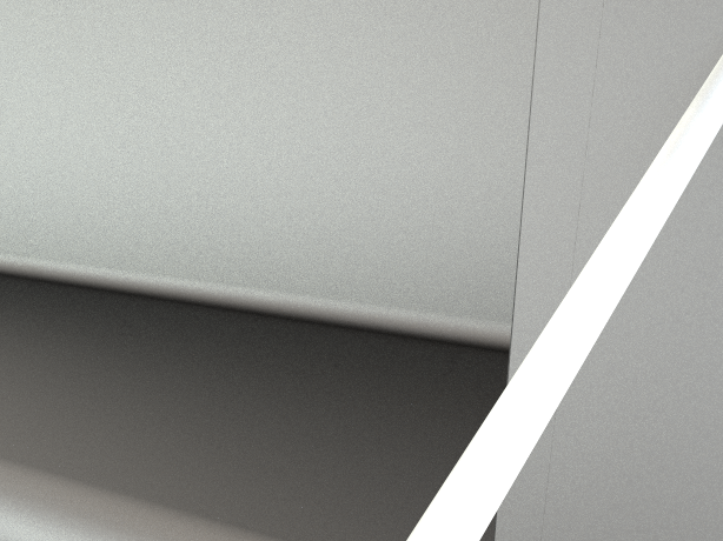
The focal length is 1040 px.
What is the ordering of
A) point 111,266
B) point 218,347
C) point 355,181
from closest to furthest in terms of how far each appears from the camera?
point 218,347, point 355,181, point 111,266

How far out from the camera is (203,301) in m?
0.47

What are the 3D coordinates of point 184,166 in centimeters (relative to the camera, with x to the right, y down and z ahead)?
(-8, -5, 48)

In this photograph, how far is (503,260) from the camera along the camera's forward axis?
39 centimetres

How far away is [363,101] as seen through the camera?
0.43m

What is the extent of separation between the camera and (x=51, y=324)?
364mm

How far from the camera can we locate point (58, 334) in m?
0.34

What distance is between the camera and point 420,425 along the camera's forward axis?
0.77 feet

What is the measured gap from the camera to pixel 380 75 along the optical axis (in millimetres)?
423

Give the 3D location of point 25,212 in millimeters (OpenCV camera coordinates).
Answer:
(-171, -30, 545)

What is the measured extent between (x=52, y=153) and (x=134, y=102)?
61 mm

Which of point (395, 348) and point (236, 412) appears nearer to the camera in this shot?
point (236, 412)

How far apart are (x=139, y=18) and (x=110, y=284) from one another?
0.13 meters

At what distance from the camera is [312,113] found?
443 millimetres

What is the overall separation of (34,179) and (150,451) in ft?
1.24

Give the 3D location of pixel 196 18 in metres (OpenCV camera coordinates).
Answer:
(-0.08, -0.12, 0.48)

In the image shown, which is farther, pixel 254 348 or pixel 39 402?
pixel 254 348

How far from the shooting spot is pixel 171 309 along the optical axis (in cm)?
44

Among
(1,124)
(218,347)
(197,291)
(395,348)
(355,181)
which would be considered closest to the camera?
(218,347)

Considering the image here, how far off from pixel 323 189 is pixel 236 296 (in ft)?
0.21

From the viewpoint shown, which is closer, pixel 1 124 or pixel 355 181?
pixel 355 181

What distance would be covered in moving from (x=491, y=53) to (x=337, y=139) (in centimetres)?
8

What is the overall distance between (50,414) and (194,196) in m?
0.27
